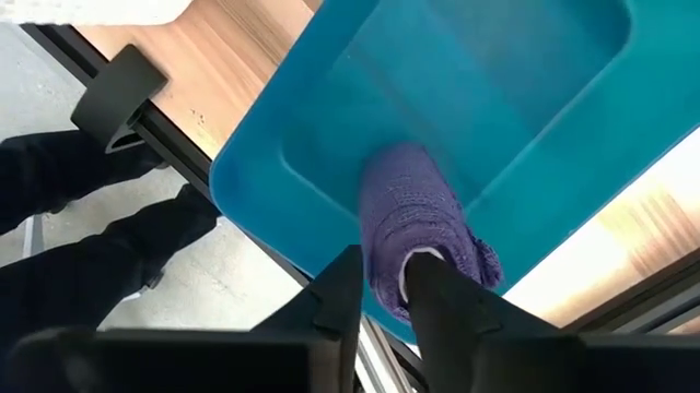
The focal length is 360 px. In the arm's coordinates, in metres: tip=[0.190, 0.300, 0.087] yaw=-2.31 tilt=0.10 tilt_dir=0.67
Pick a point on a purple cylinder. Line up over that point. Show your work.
Purple cylinder: pixel (410, 213)
Where the gripper would land: (384, 259)
Error right in the image ≈ 0.008 m
Error up in the image ≈ 0.012 m
Image right, in the arm's axes = (cos(yaw), sin(yaw)) = (cos(-2.31), sin(-2.31)) = (-0.674, -0.739)
Image up, in the arm's axes = (-sin(yaw), cos(yaw)) = (0.739, -0.674)
Move = error right · image right + error up · image up = 0.008 · (-0.674, -0.739) + 0.012 · (0.739, -0.674) = (0.003, -0.014) m
Target = tip + move = (0.190, 0.300) + (0.003, -0.014) = (0.193, 0.286) m
Distance to move = √(0.003² + (-0.014)²) = 0.014 m
Lined up before moving (within 0.02 m)? 0.014 < 0.02, so yes
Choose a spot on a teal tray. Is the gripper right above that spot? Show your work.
Teal tray: pixel (525, 98)
Where the gripper would land: (384, 259)
Error right in the image ≈ 0.071 m
Error up in the image ≈ 0.041 m
Image right, in the arm's axes = (cos(yaw), sin(yaw)) = (cos(-2.31), sin(-2.31)) = (-0.674, -0.739)
Image up, in the arm's axes = (-sin(yaw), cos(yaw)) = (0.739, -0.674)
Move = error right · image right + error up · image up = 0.071 · (-0.674, -0.739) + 0.041 · (0.739, -0.674) = (-0.018, -0.080) m
Target = tip + move = (0.190, 0.300) + (-0.018, -0.080) = (0.172, 0.220) m
Distance to move = √((-0.018)² + (-0.080)²) = 0.082 m
Lined up (within 0.02 m)? 0.082 ≥ 0.02, so no
